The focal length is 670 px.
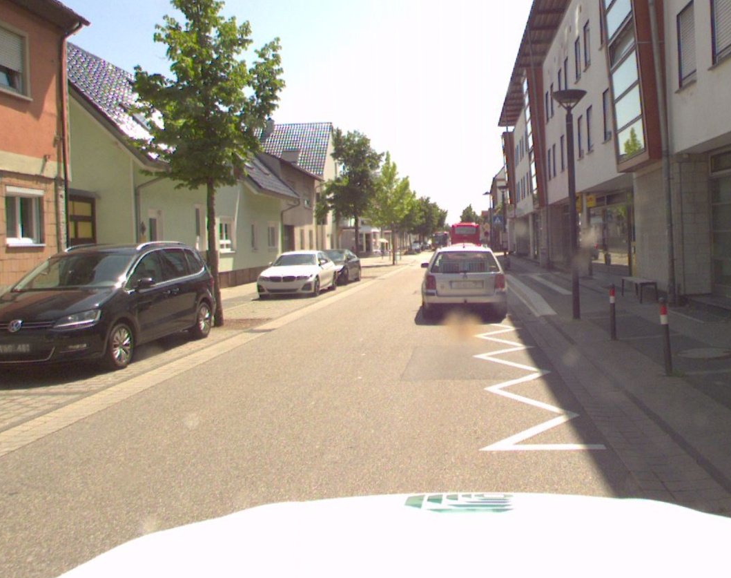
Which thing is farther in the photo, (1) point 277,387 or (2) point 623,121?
(2) point 623,121

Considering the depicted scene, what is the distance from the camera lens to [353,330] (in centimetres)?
1226

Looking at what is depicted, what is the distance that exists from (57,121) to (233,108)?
15.0 feet

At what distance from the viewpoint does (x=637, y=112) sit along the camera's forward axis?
1538cm

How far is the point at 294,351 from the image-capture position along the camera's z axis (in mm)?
10122

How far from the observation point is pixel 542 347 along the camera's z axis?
9.49m

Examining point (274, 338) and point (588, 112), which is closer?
point (274, 338)

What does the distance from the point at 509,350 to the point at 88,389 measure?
5262 mm

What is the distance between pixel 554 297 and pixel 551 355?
24.5 ft

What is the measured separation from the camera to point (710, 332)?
30.6ft

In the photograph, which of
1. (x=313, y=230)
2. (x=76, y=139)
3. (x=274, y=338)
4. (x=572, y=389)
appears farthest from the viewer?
(x=313, y=230)

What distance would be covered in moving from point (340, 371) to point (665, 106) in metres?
9.01

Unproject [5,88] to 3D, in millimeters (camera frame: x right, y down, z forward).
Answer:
(-7300, -4145, 14666)

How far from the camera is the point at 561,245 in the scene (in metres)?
32.3

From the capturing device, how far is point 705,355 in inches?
304

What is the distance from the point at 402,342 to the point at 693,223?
6.66 meters

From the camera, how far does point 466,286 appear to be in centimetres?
1260

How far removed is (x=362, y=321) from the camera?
13630 mm

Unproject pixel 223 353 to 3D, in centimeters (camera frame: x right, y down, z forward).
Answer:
(-202, 93, 1050)

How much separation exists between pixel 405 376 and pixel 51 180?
11.6 metres

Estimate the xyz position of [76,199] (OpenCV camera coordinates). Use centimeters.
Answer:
(-775, -246, 1946)

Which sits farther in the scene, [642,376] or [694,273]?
[694,273]

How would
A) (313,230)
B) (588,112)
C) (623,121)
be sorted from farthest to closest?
(313,230)
(588,112)
(623,121)
